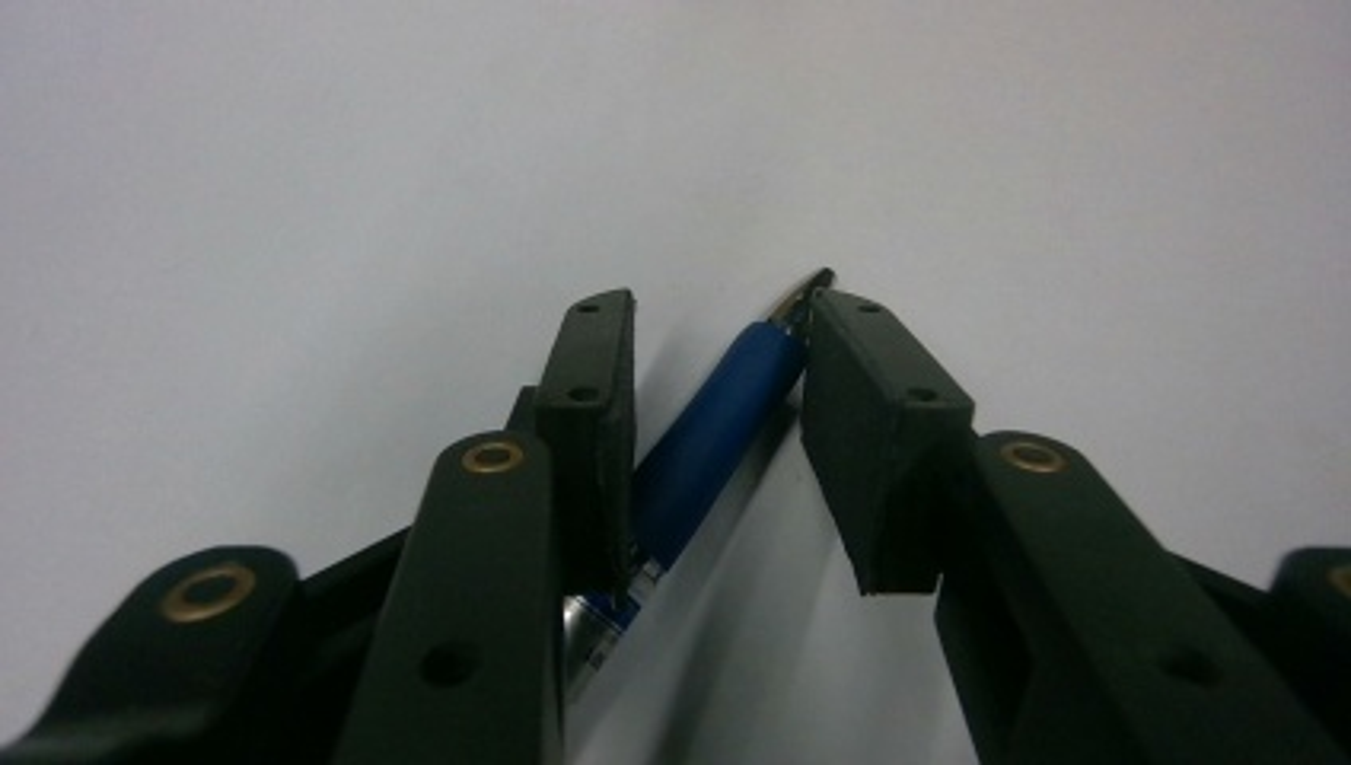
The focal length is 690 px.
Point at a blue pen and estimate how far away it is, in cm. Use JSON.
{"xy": [686, 470], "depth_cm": 9.5}
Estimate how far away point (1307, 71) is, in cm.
13.1
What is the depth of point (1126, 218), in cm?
12.0
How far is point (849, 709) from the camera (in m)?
0.093
